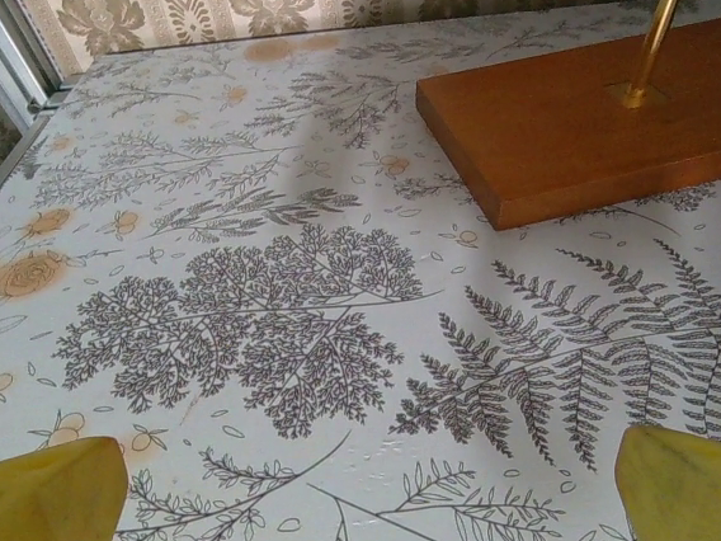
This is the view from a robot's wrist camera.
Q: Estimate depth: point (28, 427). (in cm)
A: 18.3 centimetres
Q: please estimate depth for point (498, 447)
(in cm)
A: 16.3 centimetres
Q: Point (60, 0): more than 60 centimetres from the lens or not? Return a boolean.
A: False
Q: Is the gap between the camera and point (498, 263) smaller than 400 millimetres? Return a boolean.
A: True
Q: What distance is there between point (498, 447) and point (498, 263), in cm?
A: 8.4 centimetres
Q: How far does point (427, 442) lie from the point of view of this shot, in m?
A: 0.166 metres
